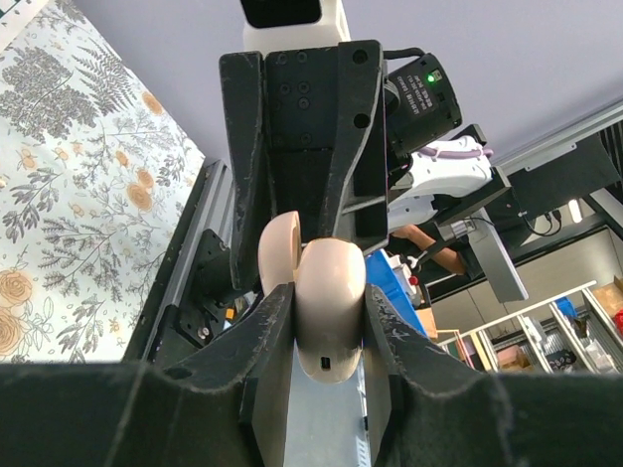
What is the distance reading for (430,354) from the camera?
8.5cm

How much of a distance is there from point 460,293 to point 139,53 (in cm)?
438.6

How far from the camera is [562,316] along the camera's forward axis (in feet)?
13.168

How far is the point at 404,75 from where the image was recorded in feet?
0.941

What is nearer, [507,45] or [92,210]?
[92,210]

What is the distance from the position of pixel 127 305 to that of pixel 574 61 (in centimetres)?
81.3

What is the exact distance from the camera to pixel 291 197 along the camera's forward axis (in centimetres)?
22.9

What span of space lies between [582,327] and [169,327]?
450.6 centimetres

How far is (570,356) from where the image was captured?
3.843 metres

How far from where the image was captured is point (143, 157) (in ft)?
2.000

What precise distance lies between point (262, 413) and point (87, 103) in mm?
591

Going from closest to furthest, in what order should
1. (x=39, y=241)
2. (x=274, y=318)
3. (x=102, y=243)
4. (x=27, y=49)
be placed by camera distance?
(x=274, y=318) → (x=39, y=241) → (x=102, y=243) → (x=27, y=49)

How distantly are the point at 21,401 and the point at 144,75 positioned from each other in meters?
0.788

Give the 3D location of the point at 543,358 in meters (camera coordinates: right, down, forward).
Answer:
(2.184, 1.176, 3.877)

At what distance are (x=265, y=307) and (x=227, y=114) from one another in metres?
0.122

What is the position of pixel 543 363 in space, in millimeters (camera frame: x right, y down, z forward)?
(2167, 1213, 3845)

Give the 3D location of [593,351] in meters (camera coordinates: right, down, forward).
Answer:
(2.581, 1.076, 3.727)

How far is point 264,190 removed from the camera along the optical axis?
7.95 inches

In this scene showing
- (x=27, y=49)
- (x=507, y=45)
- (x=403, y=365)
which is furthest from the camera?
(x=507, y=45)

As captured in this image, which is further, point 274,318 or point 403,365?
point 274,318

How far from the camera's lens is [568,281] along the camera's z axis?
13.816ft

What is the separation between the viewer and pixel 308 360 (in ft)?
0.451

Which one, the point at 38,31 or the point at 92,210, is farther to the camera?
the point at 38,31
